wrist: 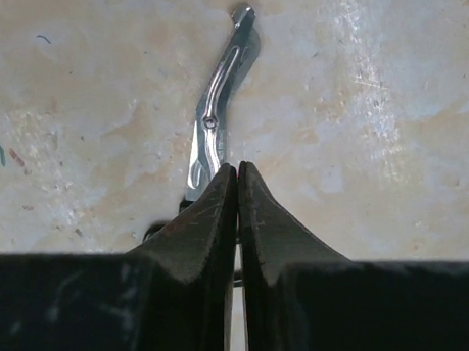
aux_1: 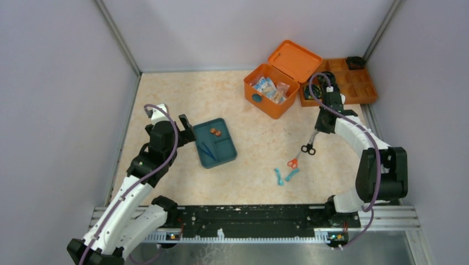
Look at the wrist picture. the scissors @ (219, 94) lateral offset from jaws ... left 0.4 inches
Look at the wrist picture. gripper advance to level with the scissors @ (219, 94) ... 2.4 inches
